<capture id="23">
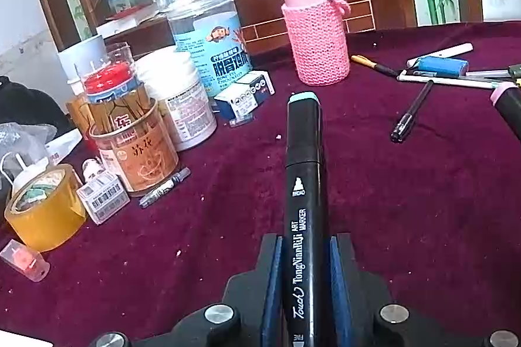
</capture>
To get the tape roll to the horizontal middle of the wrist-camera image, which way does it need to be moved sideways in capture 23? Right.
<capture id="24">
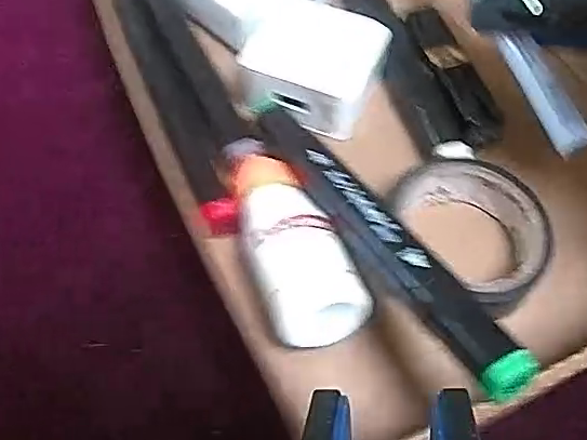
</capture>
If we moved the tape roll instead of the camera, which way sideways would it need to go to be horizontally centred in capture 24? Left.
